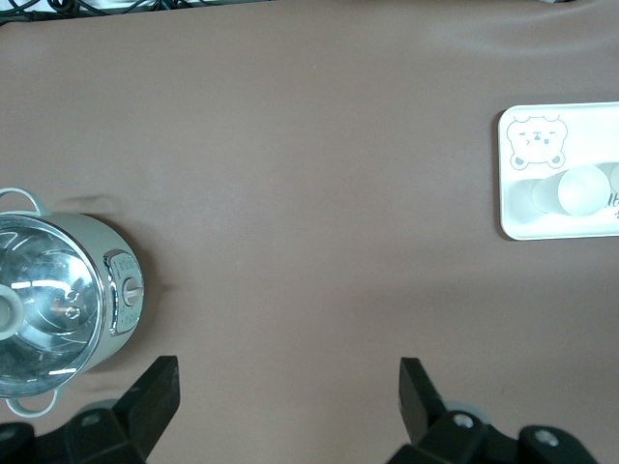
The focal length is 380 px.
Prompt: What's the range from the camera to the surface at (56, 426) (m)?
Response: roughly 0.628 m

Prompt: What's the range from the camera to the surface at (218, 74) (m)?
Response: roughly 0.612 m

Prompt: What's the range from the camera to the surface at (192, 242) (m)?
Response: roughly 0.620 m

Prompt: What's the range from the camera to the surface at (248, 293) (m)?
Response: roughly 0.624 m

